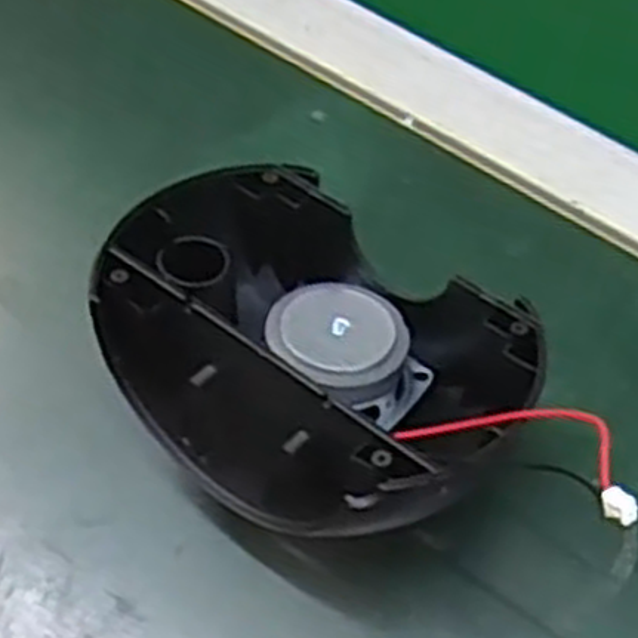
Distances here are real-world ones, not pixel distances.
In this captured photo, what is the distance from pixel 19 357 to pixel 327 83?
0.17 m

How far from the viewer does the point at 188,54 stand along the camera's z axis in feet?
1.58

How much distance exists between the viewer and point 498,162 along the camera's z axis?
0.44m

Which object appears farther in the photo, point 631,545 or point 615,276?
point 615,276

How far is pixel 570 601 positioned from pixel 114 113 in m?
0.26

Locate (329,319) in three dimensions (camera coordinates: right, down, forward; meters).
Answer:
(0.003, 0.000, 0.344)

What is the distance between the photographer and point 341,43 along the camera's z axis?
475mm

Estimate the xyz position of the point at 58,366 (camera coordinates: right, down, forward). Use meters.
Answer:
(-0.090, 0.017, 0.393)

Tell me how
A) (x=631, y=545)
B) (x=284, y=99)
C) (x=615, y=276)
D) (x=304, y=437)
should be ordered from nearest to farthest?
(x=304, y=437), (x=631, y=545), (x=615, y=276), (x=284, y=99)

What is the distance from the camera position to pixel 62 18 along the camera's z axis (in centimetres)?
49.9

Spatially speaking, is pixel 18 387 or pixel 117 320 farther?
pixel 18 387

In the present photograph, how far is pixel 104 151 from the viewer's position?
0.45 metres

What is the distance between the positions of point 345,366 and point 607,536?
0.345 ft

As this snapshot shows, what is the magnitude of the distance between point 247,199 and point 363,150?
0.09m

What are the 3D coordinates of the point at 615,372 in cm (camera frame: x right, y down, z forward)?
(10.4, 1.9, 38.9)

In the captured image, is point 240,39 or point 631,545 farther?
point 240,39

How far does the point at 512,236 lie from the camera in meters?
0.42

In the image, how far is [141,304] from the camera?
329mm

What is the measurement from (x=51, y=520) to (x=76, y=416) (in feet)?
0.12

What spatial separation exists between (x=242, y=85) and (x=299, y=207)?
0.12 meters

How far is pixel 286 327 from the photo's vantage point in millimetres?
340

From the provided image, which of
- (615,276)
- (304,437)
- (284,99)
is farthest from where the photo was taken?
(284,99)

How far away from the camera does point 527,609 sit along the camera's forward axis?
34.3 centimetres
